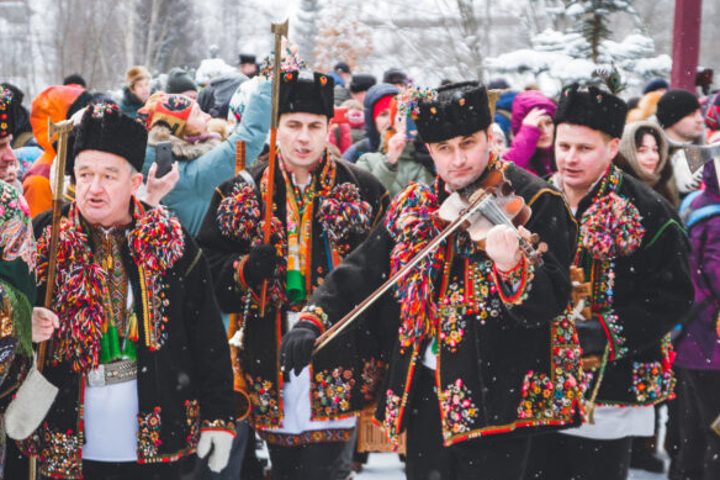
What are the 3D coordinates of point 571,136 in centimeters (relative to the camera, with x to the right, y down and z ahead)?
(82, -40, 432)

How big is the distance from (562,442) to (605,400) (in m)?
0.27

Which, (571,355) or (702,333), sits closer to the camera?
(571,355)

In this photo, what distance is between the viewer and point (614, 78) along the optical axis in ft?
16.5

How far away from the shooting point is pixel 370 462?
696 centimetres

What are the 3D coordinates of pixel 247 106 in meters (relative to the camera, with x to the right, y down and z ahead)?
(-0.54, -0.64, 5.29)

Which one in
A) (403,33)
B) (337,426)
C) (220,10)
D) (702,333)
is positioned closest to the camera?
(337,426)

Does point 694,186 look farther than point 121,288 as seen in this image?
Yes

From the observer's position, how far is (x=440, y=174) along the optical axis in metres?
3.79

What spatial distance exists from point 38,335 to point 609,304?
2.11 m

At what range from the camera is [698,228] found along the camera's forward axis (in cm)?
593

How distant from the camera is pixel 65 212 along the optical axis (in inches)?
150

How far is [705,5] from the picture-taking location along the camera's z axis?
29124 mm

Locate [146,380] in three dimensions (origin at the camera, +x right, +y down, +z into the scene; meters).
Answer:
(-0.71, 0.47, 3.64)

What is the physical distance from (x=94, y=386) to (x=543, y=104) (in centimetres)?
416

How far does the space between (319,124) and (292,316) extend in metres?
0.79

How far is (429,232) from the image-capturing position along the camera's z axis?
3.69 m

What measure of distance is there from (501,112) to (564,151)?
4690mm

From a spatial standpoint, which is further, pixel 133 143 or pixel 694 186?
pixel 694 186

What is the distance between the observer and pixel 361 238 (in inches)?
176

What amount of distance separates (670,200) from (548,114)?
1694mm

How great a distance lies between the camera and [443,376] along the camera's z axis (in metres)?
3.63

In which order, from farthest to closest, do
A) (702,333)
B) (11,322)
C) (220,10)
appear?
(220,10)
(702,333)
(11,322)
